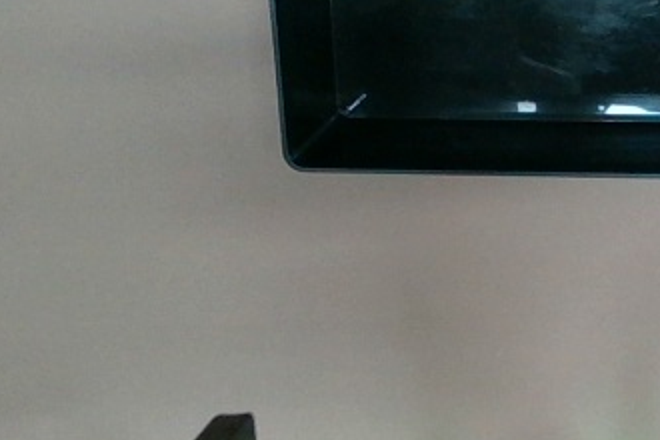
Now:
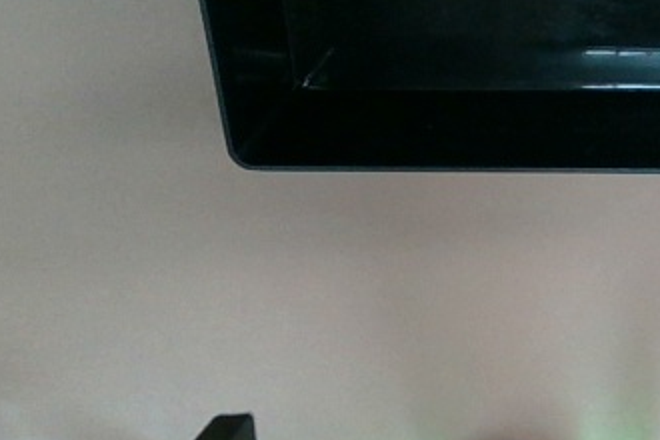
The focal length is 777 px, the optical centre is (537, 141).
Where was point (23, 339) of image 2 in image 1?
[67, 354]
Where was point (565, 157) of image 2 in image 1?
[571, 165]
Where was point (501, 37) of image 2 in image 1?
[517, 72]
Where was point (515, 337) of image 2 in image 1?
[523, 357]
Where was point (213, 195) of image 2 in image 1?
[256, 214]
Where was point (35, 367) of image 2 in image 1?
[74, 383]
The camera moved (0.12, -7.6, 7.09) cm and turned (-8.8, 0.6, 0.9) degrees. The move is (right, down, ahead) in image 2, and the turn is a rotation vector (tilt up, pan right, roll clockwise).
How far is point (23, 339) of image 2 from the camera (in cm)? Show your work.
In image 1: (67, 354)
Lens distortion: too large to triangulate
Depth by eye ≈ 66.1 cm
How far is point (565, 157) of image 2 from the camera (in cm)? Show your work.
In image 1: (571, 165)
Lens distortion: small
Corrected for the turn = (571, 165) rotated by (8.8, -0.6, -0.9) degrees = (562, 45)
Parallax in y = 45 - 157 = -112 px
Pixels from centre = 45 - 141 = -96 px
Depth = (focal length * move down - pixels from centre * move ahead) / parallax = (777 * (-7.6) - (-96) * 7.09) / (-112) = (-5905.2 - (-680.64)) / (-112) = -5224.56 / (-112) = 46.6 cm
